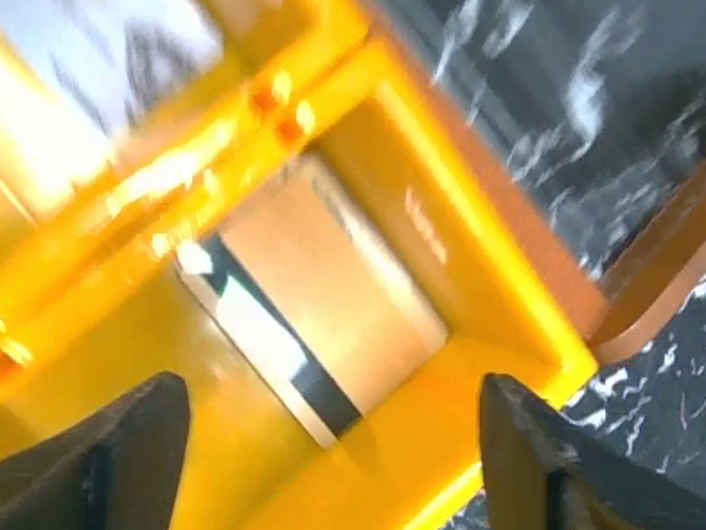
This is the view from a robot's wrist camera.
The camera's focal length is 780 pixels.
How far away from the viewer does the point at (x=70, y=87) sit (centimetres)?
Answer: 25.0 centimetres
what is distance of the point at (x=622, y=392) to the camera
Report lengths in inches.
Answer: 13.2 inches
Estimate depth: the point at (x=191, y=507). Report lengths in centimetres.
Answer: 27.1 centimetres
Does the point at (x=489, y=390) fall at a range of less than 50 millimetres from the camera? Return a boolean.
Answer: False
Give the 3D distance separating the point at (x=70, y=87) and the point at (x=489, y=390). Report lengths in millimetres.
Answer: 181 millimetres
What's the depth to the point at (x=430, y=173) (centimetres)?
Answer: 21.5 centimetres
